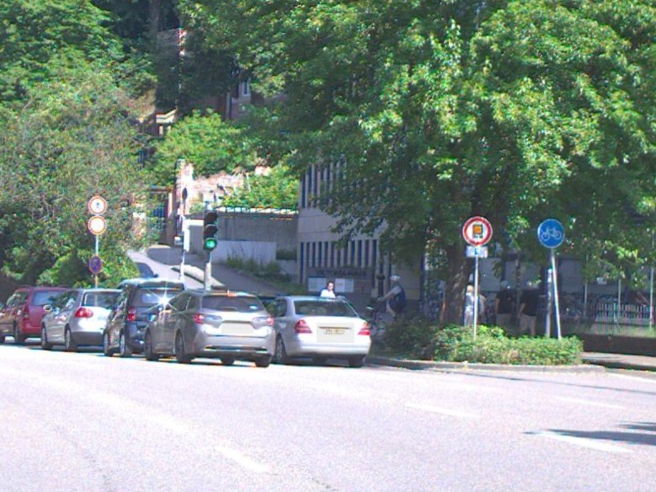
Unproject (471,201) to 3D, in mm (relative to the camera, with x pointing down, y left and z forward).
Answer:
(-928, -3017, 61008)

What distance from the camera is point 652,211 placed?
6400 cm

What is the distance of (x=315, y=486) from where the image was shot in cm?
2116

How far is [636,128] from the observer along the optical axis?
60.0 m

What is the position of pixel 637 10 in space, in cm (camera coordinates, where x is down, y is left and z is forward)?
(-475, -627, 5908)

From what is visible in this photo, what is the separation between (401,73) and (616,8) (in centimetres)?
459

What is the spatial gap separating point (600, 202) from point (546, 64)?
4.93 meters

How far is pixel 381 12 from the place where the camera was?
58228 millimetres

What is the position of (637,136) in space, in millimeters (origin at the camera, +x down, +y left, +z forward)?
(-2223, -6390, 59897)

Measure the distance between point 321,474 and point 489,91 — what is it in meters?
36.3

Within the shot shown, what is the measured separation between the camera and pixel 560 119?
58.0 metres

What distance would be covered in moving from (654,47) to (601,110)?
9.82 feet

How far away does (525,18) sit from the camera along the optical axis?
5789 centimetres

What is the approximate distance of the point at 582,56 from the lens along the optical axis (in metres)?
59.8

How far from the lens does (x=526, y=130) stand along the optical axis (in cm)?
6057

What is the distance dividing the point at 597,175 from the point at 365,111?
611 centimetres

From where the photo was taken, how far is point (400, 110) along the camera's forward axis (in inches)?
2362
